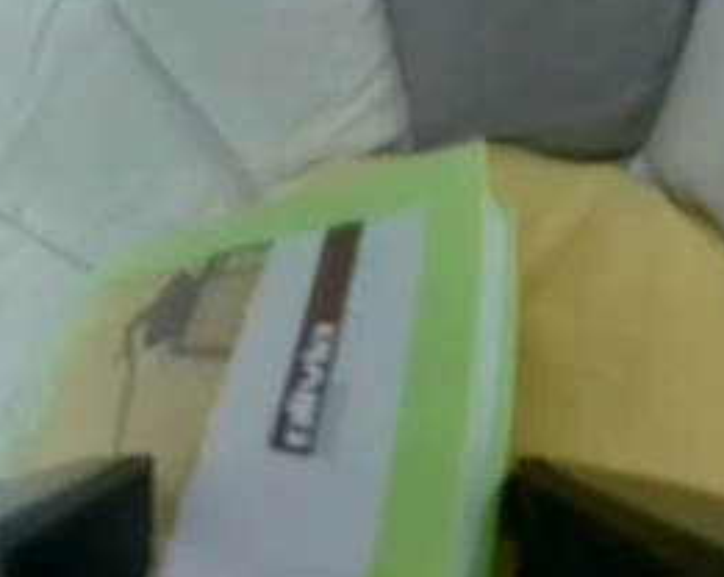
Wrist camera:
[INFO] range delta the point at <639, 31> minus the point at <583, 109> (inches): -1.4
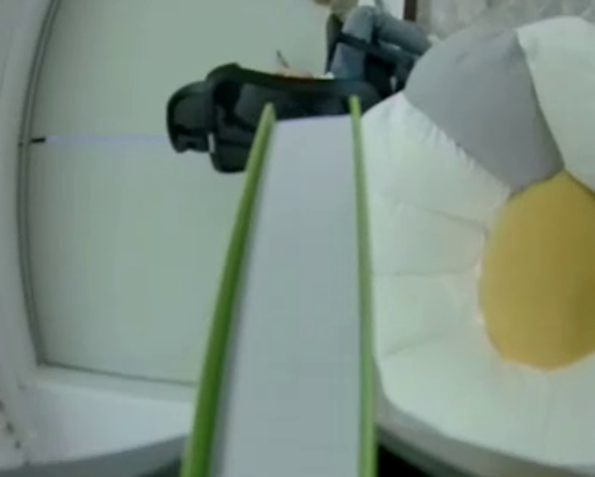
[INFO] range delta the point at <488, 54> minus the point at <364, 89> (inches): -20.4
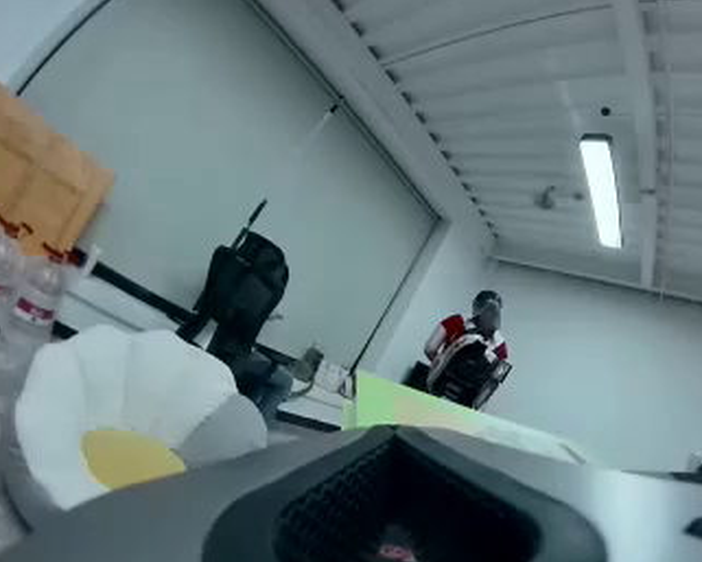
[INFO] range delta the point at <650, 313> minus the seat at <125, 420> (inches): 60.7
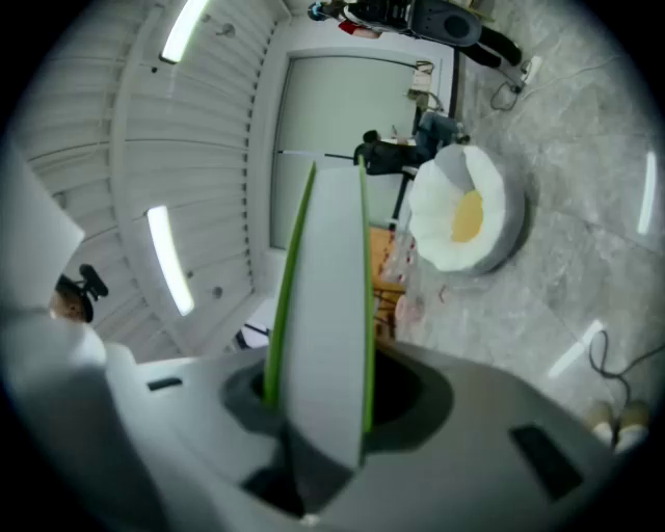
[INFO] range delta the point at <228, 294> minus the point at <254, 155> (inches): 17.4
